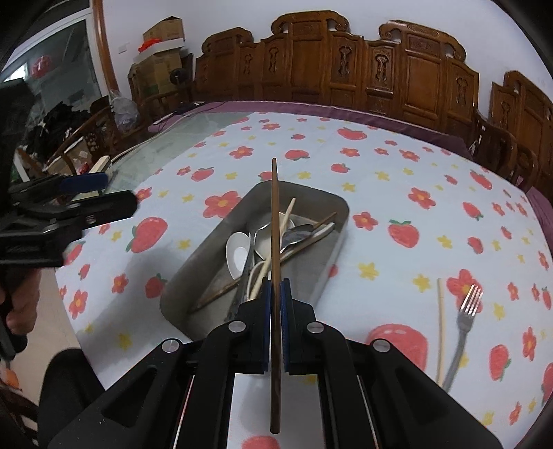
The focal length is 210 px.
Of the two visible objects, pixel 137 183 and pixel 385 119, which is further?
pixel 385 119

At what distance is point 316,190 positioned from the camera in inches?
9.97

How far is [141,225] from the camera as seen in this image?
0.325m

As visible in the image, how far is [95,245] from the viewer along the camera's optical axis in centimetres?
30.6

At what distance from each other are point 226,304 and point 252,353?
0.521ft

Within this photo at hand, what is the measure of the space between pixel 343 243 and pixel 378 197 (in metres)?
0.122

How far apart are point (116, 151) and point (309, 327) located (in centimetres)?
158.2

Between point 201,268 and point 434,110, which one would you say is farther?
point 434,110

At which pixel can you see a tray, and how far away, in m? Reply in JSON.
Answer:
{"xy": [304, 275], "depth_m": 0.233}

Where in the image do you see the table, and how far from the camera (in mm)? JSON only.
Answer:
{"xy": [380, 193], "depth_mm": 320}

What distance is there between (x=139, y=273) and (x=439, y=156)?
2.274 feet

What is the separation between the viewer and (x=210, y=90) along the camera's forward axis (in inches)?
56.90

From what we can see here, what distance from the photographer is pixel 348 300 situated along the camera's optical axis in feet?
0.685

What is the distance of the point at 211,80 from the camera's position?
1393 millimetres

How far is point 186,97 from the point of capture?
1475 millimetres

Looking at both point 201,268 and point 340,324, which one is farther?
point 201,268

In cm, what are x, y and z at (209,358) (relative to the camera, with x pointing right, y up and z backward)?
(-2.2, -4.2, -6.0)

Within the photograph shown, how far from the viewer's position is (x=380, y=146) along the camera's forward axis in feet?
1.440

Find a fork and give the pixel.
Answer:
[463,325]

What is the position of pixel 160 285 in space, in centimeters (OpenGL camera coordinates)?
(-14.9, -6.8, -24.0)
